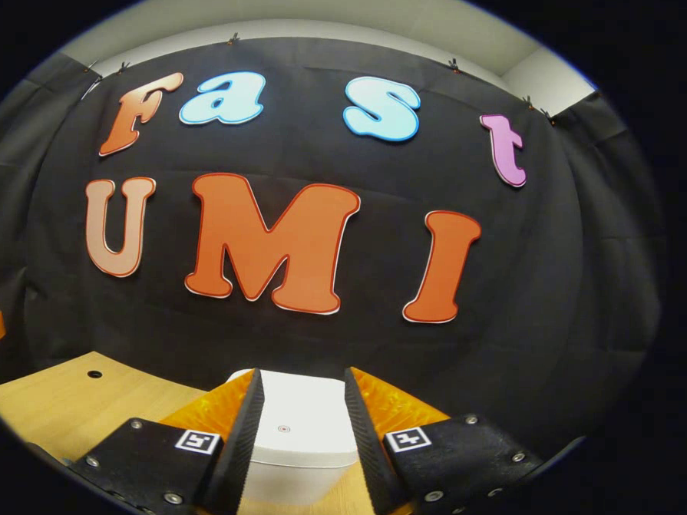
Operator: distance camera the spot at x=353, y=191
Give it in centimetres.
Robot: 46.4
Operator: What's the distance to the spot at x=242, y=177 from the camera position? Give it in centimetres.
Robot: 42.1
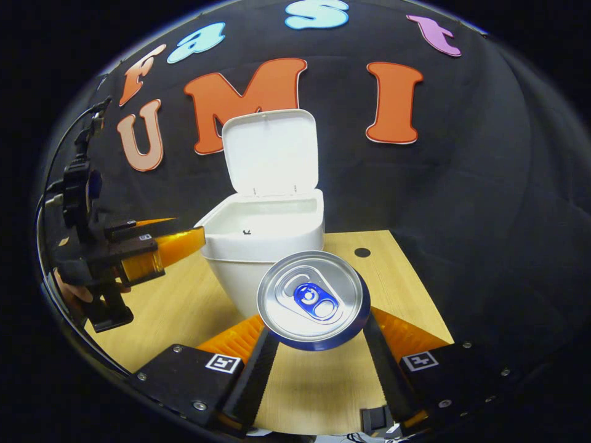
Operator: distance camera the spot at x=207, y=272
Give it in centimetres.
Robot: 53.3
Operator: What's the distance to the spot at x=309, y=169 from the camera position? Give it in centimetres.
Robot: 35.2
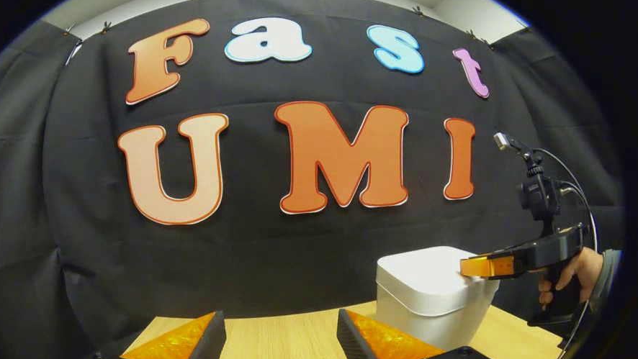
Operator: distance camera the spot at x=150, y=214
Give it in centimetres.
Robot: 35.5
Operator: What's the distance to the spot at x=353, y=344 from the camera position? Give it in centimetres.
Robot: 9.1
